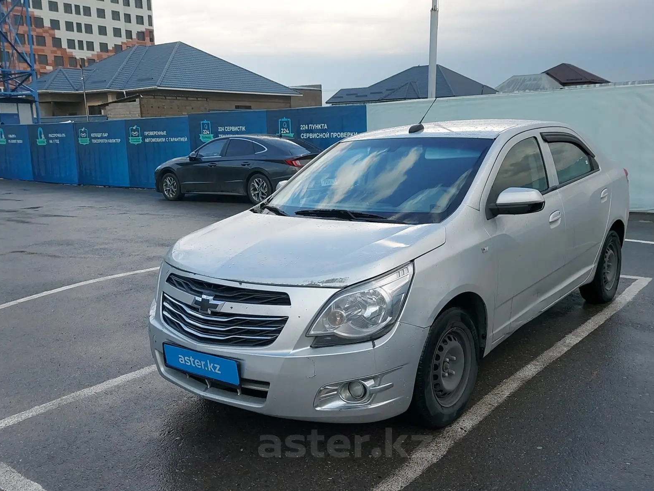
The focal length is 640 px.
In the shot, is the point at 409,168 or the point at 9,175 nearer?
the point at 409,168

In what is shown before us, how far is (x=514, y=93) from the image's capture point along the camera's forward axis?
42.2 feet

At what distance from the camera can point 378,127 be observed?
49.4 ft

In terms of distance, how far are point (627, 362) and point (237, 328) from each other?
9.38 ft

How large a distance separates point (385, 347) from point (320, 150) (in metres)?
11.9

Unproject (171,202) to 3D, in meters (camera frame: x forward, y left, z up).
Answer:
(15.80, 3.84, 1.05)

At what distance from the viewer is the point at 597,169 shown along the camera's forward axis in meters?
5.42

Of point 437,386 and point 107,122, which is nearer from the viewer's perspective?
point 437,386

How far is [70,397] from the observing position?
13.8ft

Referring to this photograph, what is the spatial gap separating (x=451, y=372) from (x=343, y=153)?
197 centimetres

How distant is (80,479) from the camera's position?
3209 millimetres

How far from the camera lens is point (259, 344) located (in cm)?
311

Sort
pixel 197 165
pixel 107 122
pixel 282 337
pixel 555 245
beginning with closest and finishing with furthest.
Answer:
pixel 282 337
pixel 555 245
pixel 197 165
pixel 107 122

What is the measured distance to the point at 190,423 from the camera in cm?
376

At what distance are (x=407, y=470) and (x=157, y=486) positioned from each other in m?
1.23

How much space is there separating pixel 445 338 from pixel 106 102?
4396 cm

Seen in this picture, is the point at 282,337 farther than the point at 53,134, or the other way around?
the point at 53,134

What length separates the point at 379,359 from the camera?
304cm

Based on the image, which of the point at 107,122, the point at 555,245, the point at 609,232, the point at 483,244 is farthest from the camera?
the point at 107,122

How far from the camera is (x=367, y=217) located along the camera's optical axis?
3.88 meters

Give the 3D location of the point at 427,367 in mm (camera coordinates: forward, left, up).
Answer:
(3258, -518, -626)

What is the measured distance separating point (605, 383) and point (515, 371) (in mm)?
574

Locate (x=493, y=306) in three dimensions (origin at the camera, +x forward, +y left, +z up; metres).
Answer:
(3.79, -1.00, -0.37)
